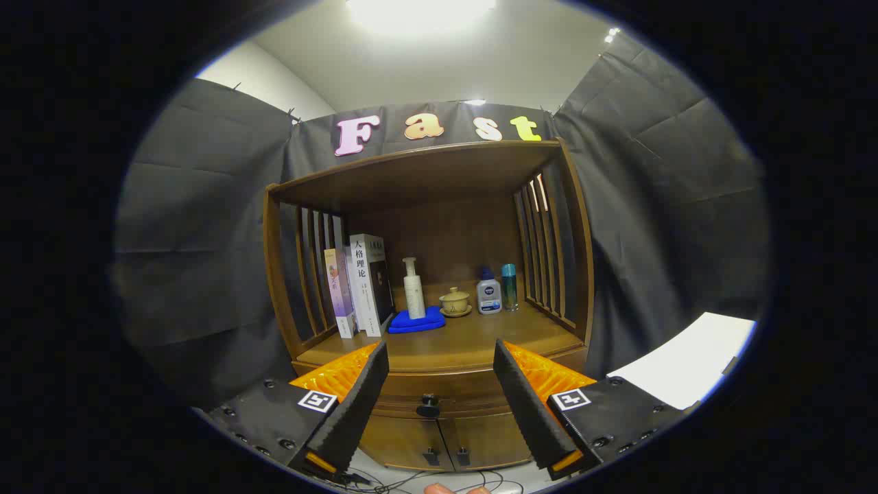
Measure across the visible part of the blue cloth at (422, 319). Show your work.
Actual span ≈ 13.1 cm
Edges: (390, 324), (443, 316)
Span in pixels = √((443 - 390)² + (324 - 316)²) = 54 px
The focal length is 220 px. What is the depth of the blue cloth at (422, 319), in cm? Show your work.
Distance from the camera = focal length · actual span / span in pixels = 220 · 13.1 / 54 = 53.4 cm
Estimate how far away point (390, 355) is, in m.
0.385
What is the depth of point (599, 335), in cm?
92.8
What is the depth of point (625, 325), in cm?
79.3
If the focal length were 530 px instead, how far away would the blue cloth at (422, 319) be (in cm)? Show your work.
Distance from the camera = focal length · actual span / span in pixels = 530 · 13.1 / 54 = 128.6 cm
